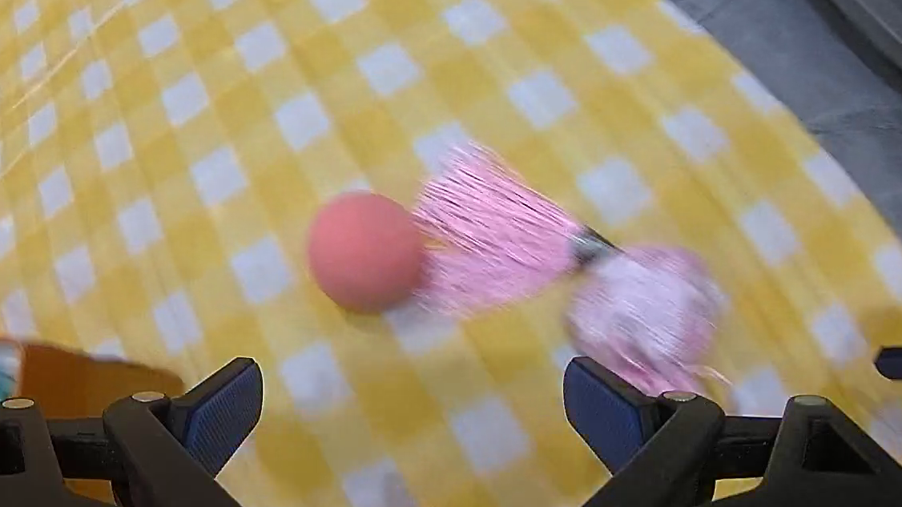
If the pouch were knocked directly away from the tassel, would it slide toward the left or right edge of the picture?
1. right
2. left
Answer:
1
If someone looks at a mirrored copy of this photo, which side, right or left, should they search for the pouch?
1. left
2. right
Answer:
1
